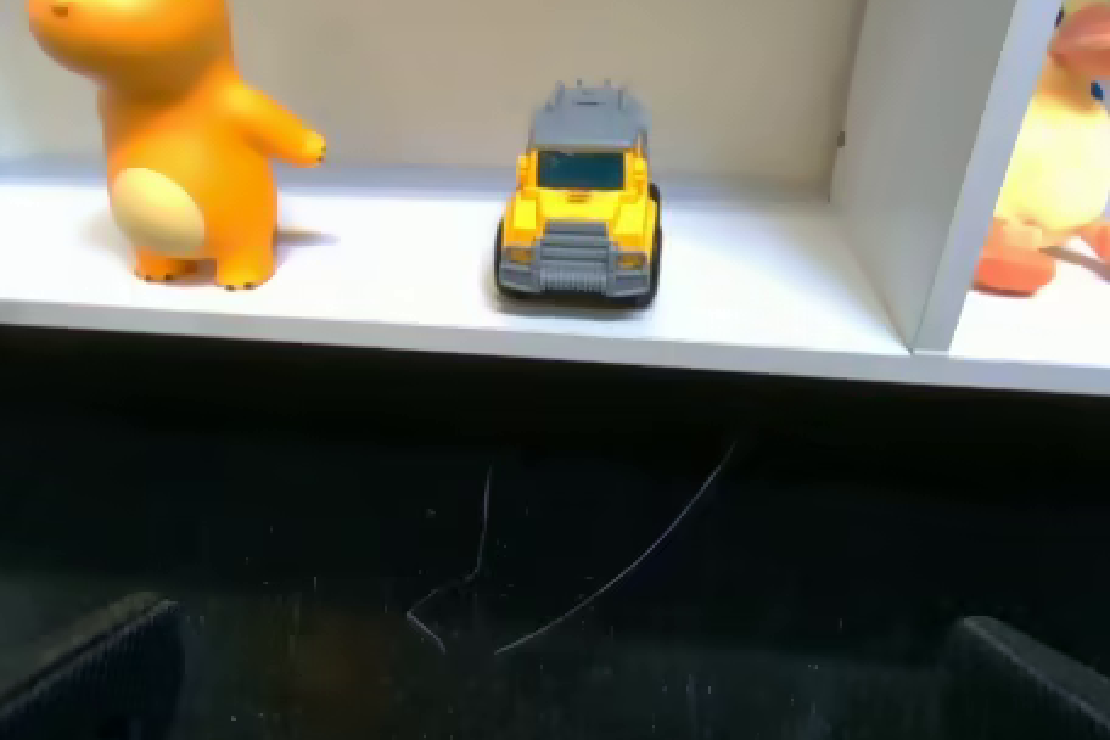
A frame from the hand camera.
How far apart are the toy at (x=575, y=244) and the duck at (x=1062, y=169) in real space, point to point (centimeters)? About 20.3 centimeters.
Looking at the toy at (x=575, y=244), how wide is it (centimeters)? About 5.3 centimeters.
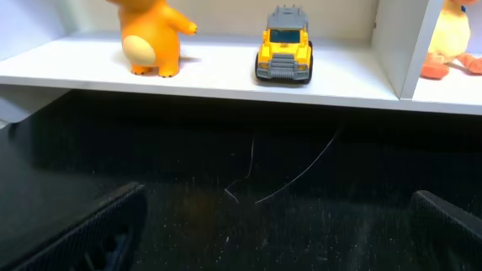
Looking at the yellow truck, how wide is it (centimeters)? About 5.3 centimeters.
